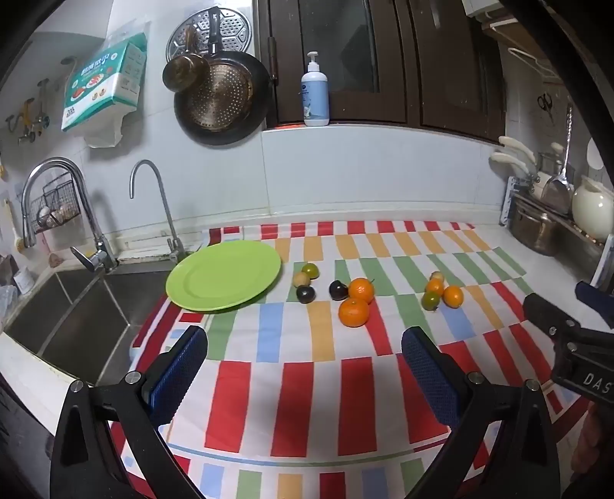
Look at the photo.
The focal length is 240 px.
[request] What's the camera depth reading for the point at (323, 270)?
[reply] The depth at the point at (323, 270) is 16.6 in.
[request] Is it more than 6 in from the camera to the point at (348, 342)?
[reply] yes
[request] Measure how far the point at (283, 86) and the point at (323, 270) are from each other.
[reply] Measured in 3D, the distance from the point at (283, 86) to the point at (323, 270) is 17.7 in.
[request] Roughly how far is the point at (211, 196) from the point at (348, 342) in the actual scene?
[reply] The distance separating the point at (211, 196) and the point at (348, 342) is roughly 18.2 in.
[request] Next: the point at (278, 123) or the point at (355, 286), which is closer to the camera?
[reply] Of the point at (278, 123) and the point at (355, 286), the one in front from the camera's view is the point at (355, 286).
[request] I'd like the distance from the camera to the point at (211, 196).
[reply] In this image, the depth of the point at (211, 196) is roughly 21.1 in.
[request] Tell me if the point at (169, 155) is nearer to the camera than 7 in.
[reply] no
